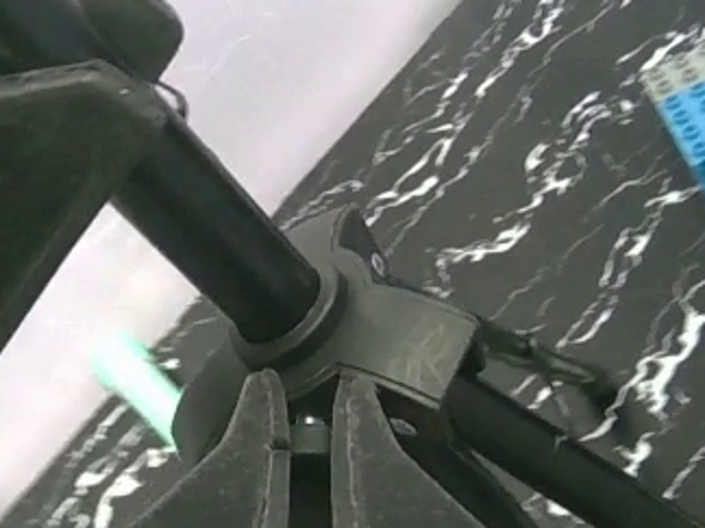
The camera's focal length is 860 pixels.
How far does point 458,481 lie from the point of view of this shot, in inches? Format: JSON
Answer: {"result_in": 6.5}
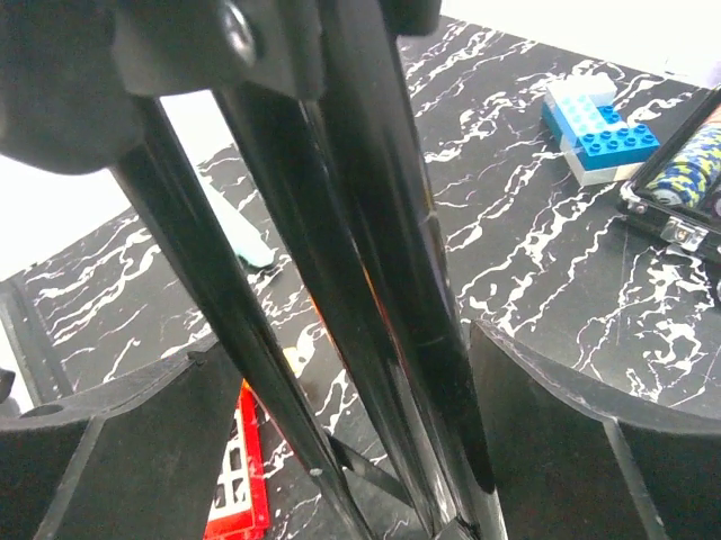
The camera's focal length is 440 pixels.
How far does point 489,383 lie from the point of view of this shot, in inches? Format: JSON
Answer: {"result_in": 4.9}
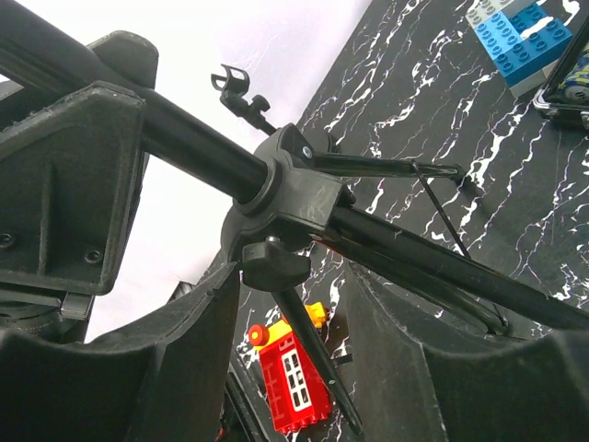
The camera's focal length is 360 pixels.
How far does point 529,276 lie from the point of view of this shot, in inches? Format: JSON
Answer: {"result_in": 12.7}
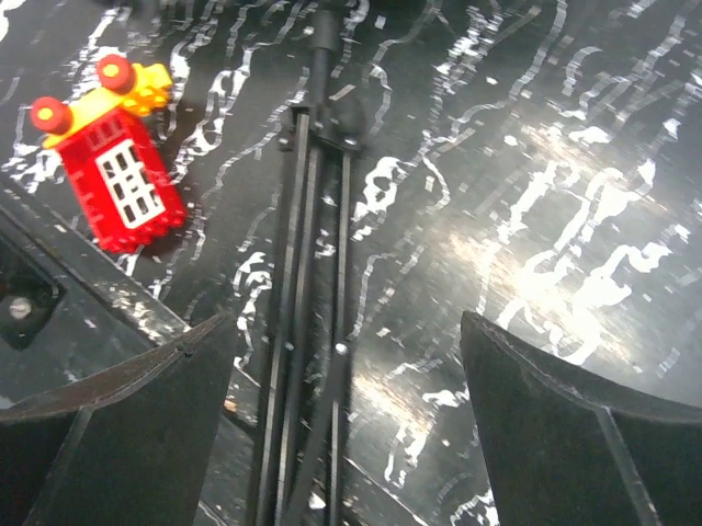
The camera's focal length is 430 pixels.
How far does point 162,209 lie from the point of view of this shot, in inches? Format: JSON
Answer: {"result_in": 13.1}
